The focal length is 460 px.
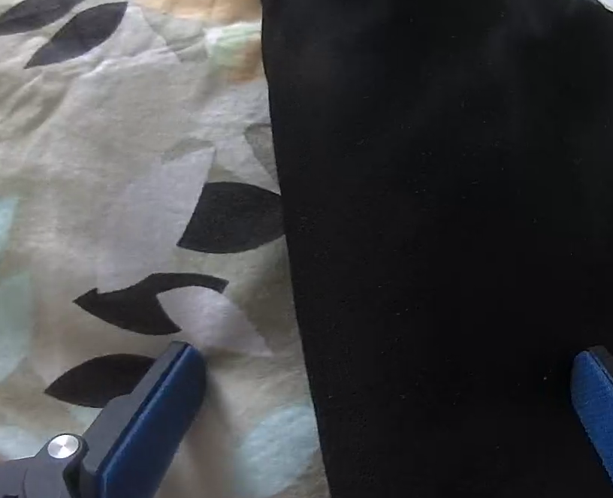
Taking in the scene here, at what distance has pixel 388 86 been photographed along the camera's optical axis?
0.11 meters

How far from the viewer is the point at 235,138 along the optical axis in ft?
0.43

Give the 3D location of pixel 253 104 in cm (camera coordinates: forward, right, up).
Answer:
(13.5, -1.7, 4.3)

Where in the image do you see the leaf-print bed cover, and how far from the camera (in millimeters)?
(14, 39), 123 millimeters

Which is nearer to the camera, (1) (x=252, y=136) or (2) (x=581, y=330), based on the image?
(2) (x=581, y=330)

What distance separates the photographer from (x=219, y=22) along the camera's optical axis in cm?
14.1

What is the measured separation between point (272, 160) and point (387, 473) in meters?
0.09

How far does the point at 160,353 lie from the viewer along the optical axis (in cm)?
10.9

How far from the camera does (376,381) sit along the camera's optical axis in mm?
102

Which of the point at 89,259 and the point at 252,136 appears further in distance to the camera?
the point at 252,136

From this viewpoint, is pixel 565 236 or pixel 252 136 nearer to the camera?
pixel 565 236

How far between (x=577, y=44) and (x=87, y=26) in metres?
0.16

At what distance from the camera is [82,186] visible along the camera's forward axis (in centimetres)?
11.6

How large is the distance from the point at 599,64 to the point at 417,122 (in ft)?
0.24

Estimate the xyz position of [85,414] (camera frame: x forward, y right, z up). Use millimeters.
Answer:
(100, -56, -41)

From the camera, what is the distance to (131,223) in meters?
0.12

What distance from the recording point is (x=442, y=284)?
10.4 cm

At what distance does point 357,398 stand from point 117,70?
11.6 cm
